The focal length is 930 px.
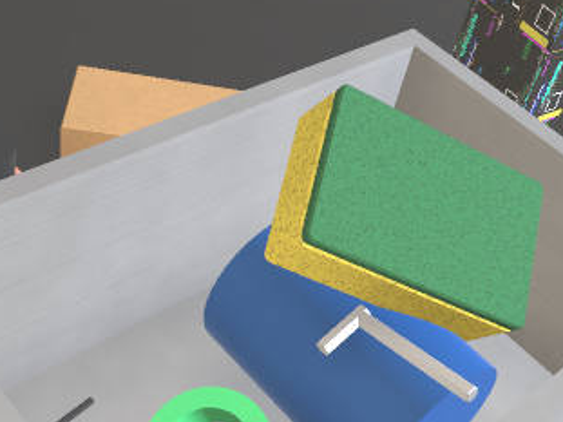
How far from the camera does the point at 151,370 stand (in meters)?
0.448

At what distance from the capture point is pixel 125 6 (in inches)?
26.79

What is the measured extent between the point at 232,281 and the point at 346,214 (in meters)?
0.079

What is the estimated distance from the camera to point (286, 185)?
1.222ft

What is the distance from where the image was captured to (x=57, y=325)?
42.1cm

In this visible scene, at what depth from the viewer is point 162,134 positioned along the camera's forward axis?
0.394 metres

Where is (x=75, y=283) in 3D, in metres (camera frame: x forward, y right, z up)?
(0.411, -0.091, -0.032)

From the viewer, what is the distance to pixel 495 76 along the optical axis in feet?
1.817

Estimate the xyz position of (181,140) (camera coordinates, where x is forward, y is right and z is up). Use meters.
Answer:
(0.400, -0.042, 0.030)

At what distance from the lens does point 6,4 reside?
0.655m

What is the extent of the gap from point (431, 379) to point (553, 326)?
0.472ft

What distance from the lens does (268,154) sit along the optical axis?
45.4 centimetres

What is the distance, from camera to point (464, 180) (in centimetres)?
37.6

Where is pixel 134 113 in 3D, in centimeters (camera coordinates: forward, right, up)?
(54.6, -8.5, 5.7)
